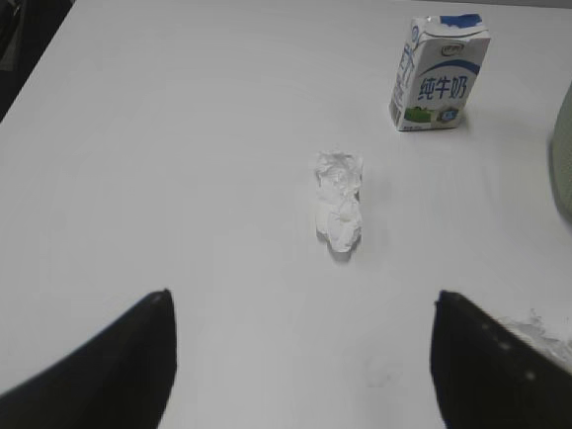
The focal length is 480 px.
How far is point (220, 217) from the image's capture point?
16.29 inches

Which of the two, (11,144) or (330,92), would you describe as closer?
(11,144)

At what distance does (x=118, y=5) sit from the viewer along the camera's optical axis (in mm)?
607

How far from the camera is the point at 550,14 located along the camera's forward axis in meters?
0.63

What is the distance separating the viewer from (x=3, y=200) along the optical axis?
41.9 cm

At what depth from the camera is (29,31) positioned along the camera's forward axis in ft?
2.35

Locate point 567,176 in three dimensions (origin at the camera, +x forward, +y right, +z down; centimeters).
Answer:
(40.8, 23.7, -3.2)

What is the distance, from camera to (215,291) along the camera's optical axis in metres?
0.37

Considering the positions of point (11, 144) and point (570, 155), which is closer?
point (570, 155)

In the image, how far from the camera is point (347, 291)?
37.6 centimetres

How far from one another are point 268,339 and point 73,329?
13.8 cm

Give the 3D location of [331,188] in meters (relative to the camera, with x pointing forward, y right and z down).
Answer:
(0.417, 0.039, -0.023)

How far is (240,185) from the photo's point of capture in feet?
1.43

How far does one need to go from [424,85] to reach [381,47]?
150 millimetres

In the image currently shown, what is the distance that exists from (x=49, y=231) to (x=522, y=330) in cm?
36.5

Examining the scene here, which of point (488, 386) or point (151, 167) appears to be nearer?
point (488, 386)

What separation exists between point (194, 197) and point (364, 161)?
16.2 centimetres

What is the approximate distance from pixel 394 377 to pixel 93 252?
0.809ft

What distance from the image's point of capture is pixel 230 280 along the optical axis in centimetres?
37.8

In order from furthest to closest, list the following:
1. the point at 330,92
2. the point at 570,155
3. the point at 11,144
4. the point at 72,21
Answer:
1. the point at 72,21
2. the point at 330,92
3. the point at 11,144
4. the point at 570,155

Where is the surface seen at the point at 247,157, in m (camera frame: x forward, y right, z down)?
(0.457, -0.036, -0.054)

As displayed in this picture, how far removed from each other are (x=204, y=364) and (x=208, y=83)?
30.5 cm

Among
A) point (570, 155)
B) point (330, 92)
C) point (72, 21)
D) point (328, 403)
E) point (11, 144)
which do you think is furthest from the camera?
point (72, 21)
